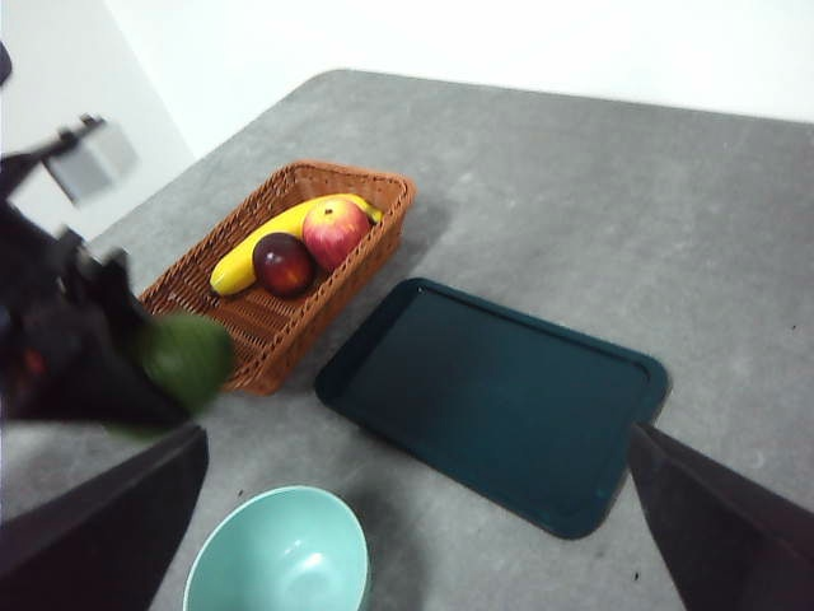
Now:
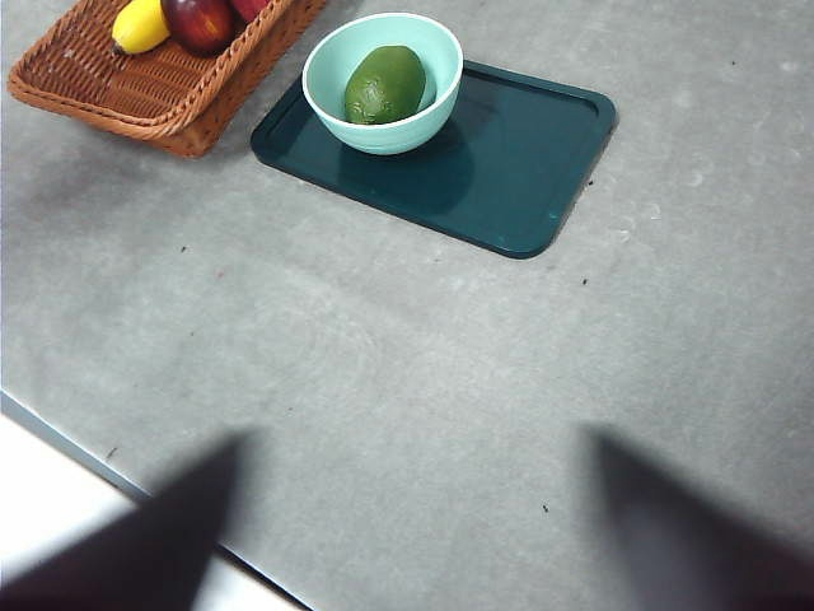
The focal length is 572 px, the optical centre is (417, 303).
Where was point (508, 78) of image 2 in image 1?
[557, 333]
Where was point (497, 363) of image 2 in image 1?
out of view
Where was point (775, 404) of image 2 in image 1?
out of view
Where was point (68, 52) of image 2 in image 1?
[171, 296]
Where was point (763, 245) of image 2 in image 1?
out of view
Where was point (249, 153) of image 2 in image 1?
[313, 394]
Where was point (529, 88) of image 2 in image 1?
[580, 344]
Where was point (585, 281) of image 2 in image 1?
[637, 576]
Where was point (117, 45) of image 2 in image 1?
[212, 289]
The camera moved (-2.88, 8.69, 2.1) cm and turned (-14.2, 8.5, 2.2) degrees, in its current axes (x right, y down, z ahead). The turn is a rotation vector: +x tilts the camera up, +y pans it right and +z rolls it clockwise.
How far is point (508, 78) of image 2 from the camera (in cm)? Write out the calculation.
In image 1: (557, 333)
Lens distortion: small
Without the rotation = (557, 333) rotated by (14.2, -8.5, -2.2) degrees = (469, 187)
Shift in y = 187 - 78 = 109 px
Pixels from centre = 187 - 303 = -116 px
Depth = (focal length * move down - pixels from centre * move ahead) / shift = (572 * 8.69 - (-116) * 2.1) / 109 = (4970.68 - (-243.6)) / 109 = 5214.28 / 109 = 47.8 cm
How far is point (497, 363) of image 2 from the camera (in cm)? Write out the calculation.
In image 1: out of view, so can't triangulate
Depth: about 37.1 cm
